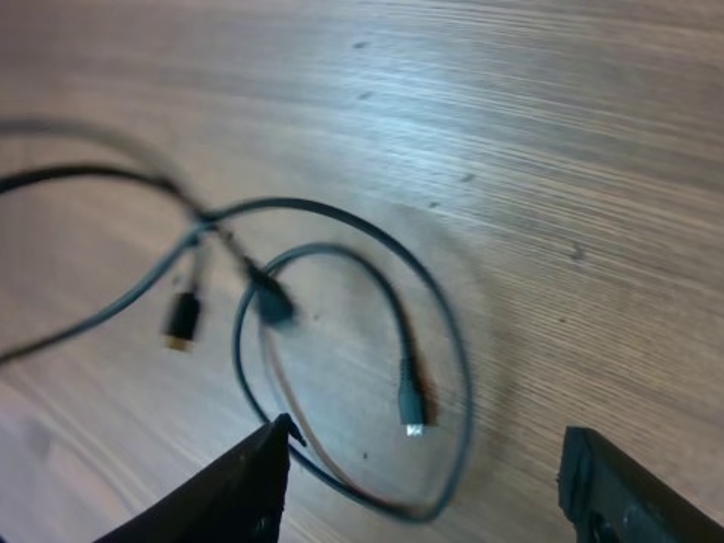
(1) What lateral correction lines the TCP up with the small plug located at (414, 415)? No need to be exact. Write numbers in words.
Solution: left: one centimetre
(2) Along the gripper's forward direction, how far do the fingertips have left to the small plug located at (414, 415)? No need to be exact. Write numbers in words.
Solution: fifteen centimetres
